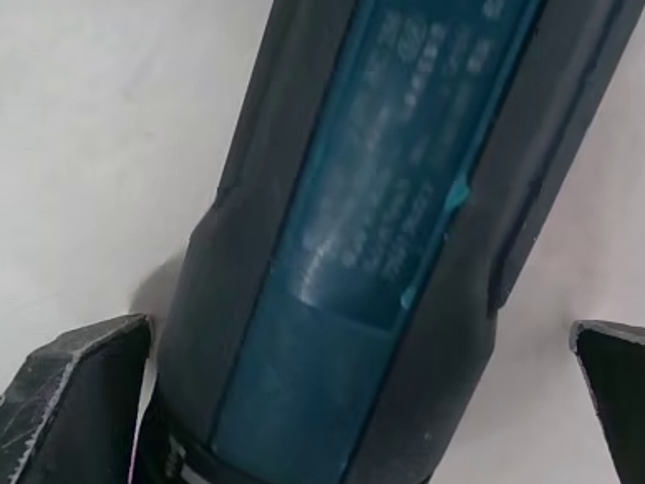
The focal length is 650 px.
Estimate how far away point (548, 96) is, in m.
0.063
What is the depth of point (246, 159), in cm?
7.0
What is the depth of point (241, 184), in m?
0.070
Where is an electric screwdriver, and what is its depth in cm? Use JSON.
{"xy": [458, 9], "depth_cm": 5.8}
